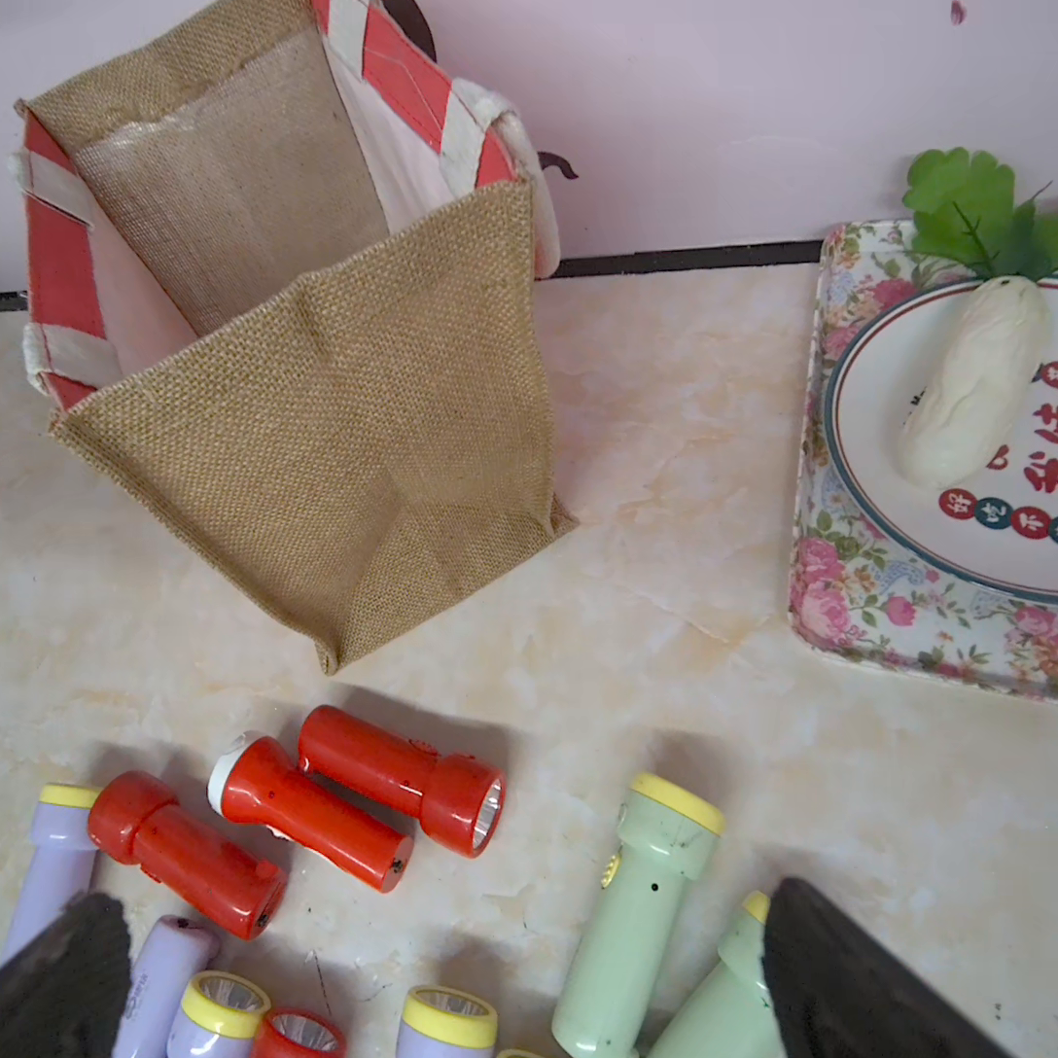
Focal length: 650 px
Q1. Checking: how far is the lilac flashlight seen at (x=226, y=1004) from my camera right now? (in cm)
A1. About 33.9 centimeters from the camera.

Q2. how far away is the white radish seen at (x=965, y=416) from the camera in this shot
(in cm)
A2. About 34.4 centimeters from the camera.

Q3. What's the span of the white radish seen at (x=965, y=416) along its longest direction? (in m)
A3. It's 0.122 meters long.

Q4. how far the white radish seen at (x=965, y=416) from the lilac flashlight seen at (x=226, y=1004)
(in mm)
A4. Roughly 482 millimeters.

